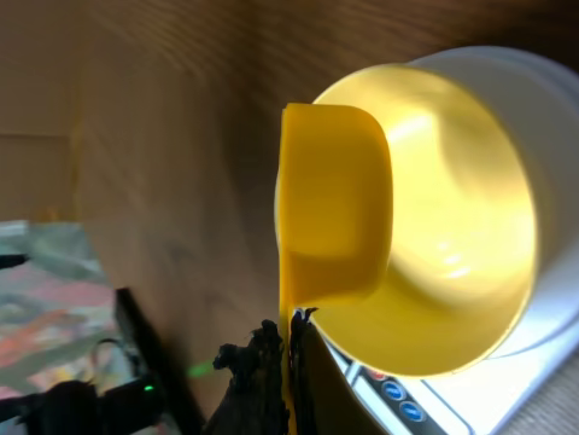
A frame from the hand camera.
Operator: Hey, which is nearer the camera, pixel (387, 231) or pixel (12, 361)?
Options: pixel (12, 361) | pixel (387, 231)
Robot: pixel (387, 231)
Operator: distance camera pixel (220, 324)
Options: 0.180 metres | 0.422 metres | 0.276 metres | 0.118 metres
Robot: 0.422 metres
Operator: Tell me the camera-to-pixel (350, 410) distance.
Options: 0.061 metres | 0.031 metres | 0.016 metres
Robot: 0.061 metres
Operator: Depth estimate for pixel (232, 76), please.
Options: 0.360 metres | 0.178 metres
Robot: 0.360 metres
